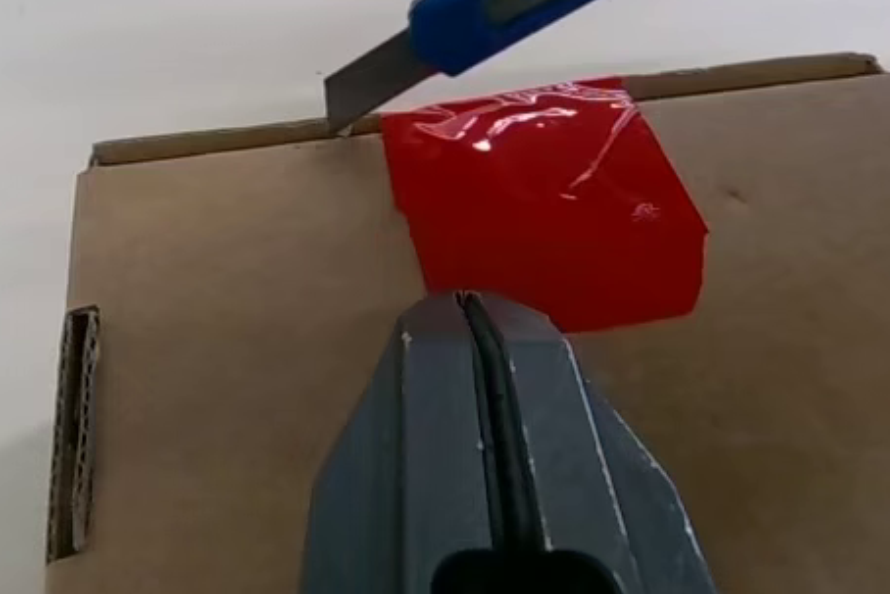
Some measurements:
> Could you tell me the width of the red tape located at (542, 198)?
Best guess: 4.2 cm.
